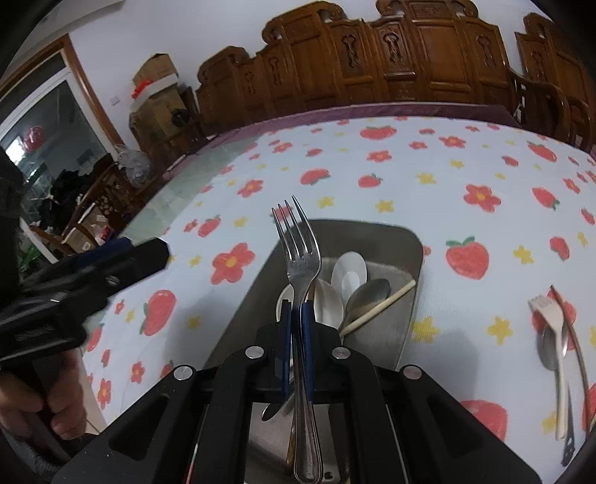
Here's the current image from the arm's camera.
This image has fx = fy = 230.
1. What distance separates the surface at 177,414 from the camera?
approximately 0.046 m
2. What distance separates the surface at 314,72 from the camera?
approximately 0.978 m
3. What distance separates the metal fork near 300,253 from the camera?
approximately 0.148 m
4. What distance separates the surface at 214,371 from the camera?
approximately 0.073 m
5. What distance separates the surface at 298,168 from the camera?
approximately 0.410 m
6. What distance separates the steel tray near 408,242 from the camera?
approximately 0.163 m
